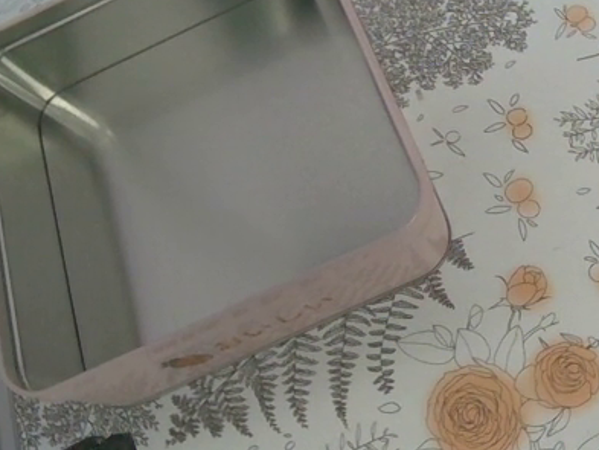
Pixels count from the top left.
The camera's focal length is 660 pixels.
For the spot at pixel (221, 139) and the spot at pixel (372, 372), how much farther from the camera is the first? 7.5 cm.
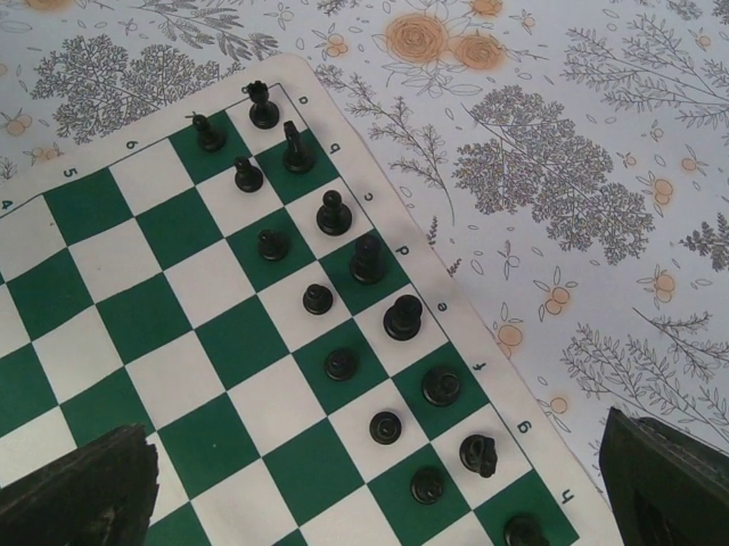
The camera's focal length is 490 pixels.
For the spot at pixel (44, 113) and the spot at pixel (93, 390), how much farther from the camera is the first? 4.9 cm.
